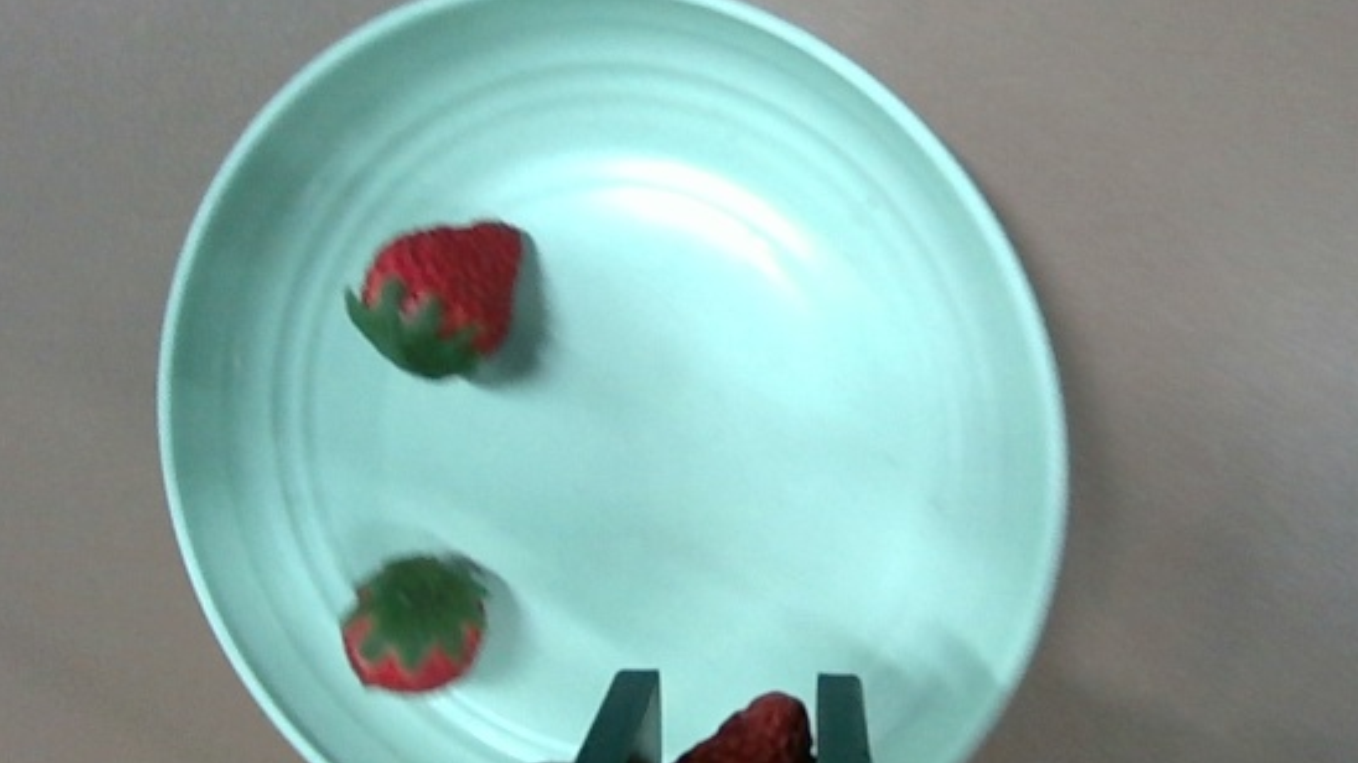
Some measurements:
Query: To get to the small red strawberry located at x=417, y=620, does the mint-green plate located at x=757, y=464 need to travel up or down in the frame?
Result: Down.
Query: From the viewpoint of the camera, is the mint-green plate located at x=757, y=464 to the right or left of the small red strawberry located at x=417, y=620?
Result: Right.
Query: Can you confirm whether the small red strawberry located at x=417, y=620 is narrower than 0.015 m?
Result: No.
